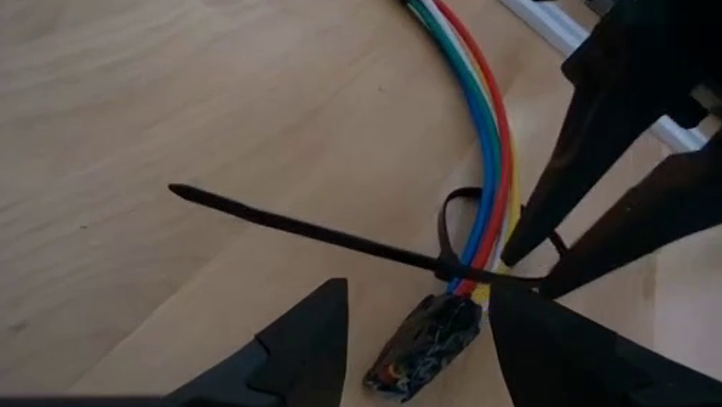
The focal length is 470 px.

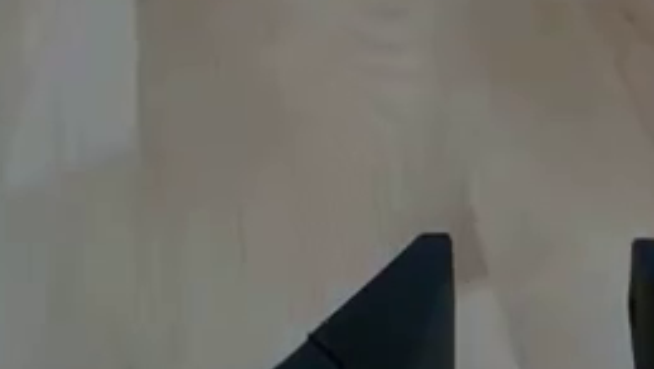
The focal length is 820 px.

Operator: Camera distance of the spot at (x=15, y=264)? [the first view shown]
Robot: approximately 11.1cm
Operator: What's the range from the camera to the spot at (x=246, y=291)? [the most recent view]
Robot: approximately 20.9cm
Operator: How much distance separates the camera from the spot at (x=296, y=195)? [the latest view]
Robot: approximately 21.7cm
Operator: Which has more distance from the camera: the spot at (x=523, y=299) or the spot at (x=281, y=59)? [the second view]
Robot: the spot at (x=281, y=59)
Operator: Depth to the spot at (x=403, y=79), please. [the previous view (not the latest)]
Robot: approximately 23.0cm
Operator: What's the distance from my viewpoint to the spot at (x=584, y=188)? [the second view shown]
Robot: approximately 18.4cm
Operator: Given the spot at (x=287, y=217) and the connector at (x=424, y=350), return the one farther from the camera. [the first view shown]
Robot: the spot at (x=287, y=217)
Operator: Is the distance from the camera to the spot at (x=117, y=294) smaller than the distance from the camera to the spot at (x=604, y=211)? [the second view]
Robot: no
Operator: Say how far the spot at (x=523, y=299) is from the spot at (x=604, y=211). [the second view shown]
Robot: approximately 2.7cm
